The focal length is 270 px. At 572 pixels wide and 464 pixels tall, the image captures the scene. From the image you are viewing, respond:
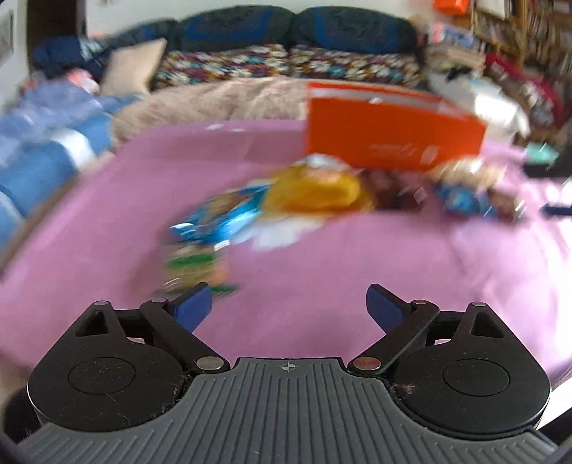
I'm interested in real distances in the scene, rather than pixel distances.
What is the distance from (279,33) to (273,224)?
149.3 cm

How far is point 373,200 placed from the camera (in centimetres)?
29.2

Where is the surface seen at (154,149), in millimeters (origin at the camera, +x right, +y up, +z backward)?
(-267, 147, -459)

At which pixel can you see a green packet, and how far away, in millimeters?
[195, 268], 200 millimeters

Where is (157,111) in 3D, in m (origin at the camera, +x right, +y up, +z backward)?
(-0.502, 0.423, -0.844)

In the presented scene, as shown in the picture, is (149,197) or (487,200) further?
(149,197)

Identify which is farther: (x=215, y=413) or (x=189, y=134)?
(x=189, y=134)

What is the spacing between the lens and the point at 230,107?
2.803 ft

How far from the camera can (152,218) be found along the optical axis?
11.09 inches

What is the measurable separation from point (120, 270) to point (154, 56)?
154.5 centimetres

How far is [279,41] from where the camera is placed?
128.3 cm

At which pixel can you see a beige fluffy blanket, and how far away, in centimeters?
(222, 100), 85.8 centimeters

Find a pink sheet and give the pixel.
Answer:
[321,268]

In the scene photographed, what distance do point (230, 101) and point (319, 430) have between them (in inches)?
38.25

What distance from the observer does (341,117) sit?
0.33 m

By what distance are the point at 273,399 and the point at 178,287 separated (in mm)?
161

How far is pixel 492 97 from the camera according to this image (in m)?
0.86

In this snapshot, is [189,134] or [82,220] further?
[189,134]

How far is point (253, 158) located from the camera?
0.40 m

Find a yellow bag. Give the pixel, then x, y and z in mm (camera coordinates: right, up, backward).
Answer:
[317, 188], at (27, 37, -273)

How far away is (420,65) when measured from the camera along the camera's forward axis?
48.49 inches

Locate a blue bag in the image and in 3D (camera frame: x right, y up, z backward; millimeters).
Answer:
(225,217), at (-62, 7, -242)

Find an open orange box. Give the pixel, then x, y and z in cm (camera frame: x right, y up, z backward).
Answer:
[389, 131], at (13.6, 13.0, -34.0)
